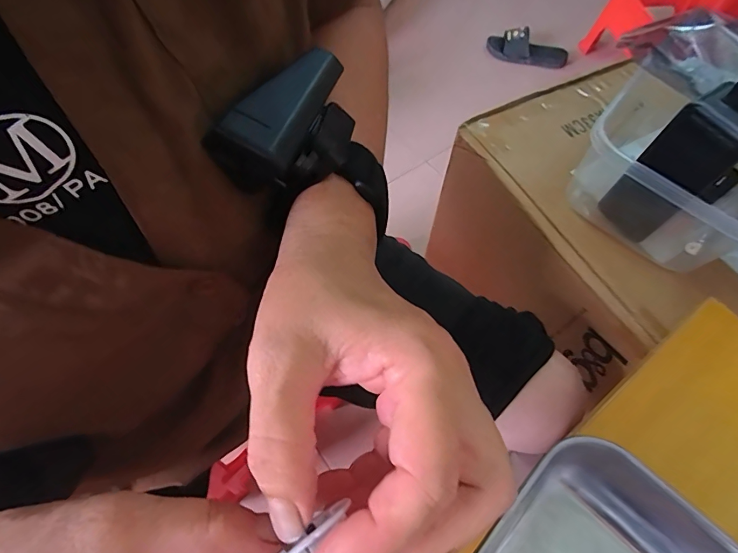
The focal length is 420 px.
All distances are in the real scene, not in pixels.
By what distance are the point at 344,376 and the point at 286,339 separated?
2.3 centimetres

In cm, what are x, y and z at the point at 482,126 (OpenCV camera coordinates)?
(12.7, -16.7, 46.5)

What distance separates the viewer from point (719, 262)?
39.6 cm

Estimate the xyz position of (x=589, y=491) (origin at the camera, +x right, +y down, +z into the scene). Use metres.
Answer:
(0.120, 0.118, 0.228)

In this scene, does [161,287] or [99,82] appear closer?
[99,82]

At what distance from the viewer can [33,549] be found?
116mm

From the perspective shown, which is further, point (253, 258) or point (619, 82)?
point (619, 82)

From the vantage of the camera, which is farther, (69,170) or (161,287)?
(161,287)

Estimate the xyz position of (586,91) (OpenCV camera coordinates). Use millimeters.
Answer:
(269, -229, 515)

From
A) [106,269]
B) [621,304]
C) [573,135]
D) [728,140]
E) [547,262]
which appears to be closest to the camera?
[106,269]

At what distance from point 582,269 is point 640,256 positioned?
2.35 inches

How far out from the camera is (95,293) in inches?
5.99

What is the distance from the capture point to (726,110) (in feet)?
0.99

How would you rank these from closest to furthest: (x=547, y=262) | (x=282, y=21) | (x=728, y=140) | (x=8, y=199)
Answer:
(x=8, y=199) → (x=282, y=21) → (x=728, y=140) → (x=547, y=262)

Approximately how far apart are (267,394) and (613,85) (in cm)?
56.6

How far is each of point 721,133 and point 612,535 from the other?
0.919ft

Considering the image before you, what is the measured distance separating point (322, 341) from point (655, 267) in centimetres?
37.8

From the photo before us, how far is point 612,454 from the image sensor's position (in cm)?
21.3

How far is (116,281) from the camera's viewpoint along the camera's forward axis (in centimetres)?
15.4

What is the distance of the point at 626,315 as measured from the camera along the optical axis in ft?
1.19

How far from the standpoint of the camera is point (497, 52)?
4.389 feet

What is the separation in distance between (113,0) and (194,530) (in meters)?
0.17

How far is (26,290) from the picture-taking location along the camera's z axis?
0.14m
